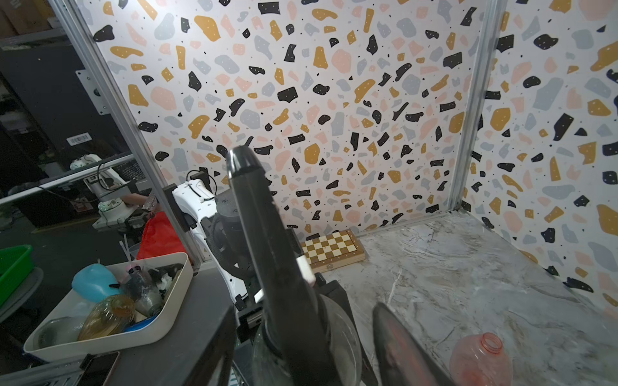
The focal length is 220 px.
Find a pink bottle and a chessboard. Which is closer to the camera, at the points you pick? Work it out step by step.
Pink bottle: pixel (479, 365), depth ~ 37.1 cm
Chessboard: pixel (333, 251), depth ~ 71.5 cm
Compare the depths: 37.1 < 71.5
Closer to the camera: pink bottle
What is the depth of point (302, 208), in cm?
80.3
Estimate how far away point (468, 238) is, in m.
0.71
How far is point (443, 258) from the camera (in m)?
0.66
